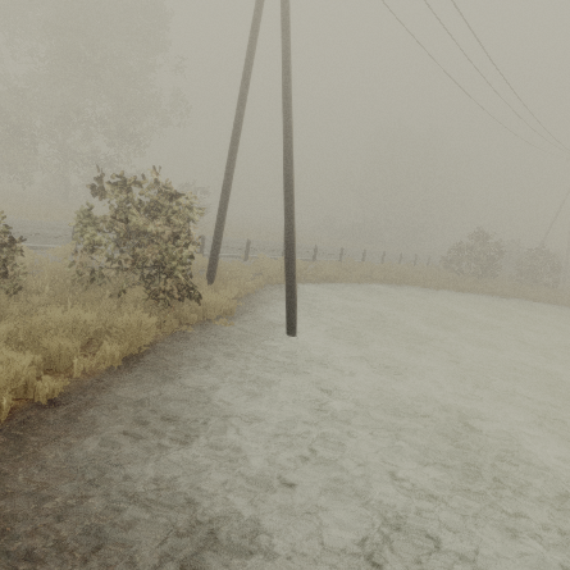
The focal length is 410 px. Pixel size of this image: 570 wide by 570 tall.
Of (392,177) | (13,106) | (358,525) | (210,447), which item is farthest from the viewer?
(392,177)

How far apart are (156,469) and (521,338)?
1429 cm

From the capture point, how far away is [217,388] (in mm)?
6512

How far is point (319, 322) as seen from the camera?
11725mm

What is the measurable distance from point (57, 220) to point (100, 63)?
10659mm

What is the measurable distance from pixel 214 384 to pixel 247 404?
72 cm

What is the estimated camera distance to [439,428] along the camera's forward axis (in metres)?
6.73

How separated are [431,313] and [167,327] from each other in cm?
1145

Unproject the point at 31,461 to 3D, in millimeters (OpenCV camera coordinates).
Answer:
(-2547, 1774, 4157)

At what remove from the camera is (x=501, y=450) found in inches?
253

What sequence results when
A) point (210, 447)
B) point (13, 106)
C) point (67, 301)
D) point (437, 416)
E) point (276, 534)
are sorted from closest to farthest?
1. point (276, 534)
2. point (210, 447)
3. point (437, 416)
4. point (67, 301)
5. point (13, 106)

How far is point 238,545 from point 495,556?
260 centimetres

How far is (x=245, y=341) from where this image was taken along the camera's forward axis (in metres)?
8.91

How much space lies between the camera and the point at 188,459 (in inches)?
185

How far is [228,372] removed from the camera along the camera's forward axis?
7.22 meters

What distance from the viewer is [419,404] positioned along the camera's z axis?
7.52 metres

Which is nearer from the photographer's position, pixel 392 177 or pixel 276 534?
pixel 276 534

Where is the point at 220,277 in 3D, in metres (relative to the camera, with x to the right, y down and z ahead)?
(-2.10, -0.25, 13.43)

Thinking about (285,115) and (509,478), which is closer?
(509,478)

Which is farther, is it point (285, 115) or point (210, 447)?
point (285, 115)

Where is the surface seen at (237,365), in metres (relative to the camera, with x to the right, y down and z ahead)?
(-0.87, 1.48, 7.56)

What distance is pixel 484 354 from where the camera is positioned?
11808 mm
